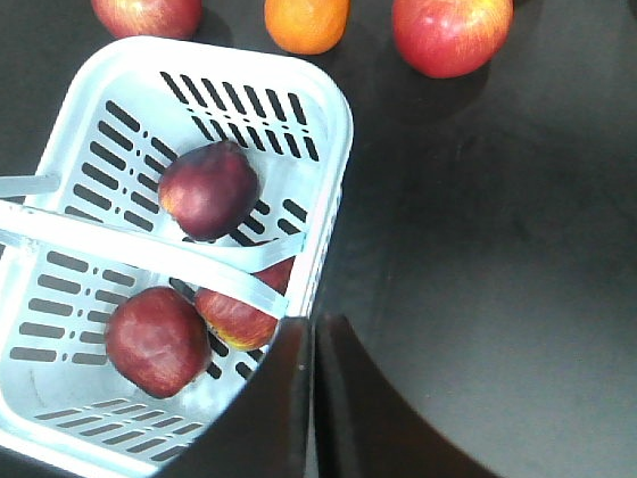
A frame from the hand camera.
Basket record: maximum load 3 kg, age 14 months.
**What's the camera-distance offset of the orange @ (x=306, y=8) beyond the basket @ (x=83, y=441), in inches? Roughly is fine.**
5 in behind.

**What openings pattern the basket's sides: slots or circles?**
Slots

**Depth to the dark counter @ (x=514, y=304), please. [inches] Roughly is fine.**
Around 18 in.

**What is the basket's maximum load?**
3 kg

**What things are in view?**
A pale plastic basket holding reddish fruit, more red and orange fruit outside it, a dark surface and part of a dark gripper.

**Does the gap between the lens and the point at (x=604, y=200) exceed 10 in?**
yep

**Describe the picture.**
A gripper's view looks down on a light basket with a handle and dark red fruit inside, with more fruit nearby on a dark surface.

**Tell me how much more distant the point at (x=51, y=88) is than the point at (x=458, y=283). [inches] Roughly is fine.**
It's 5 in farther away.

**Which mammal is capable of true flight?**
The bat

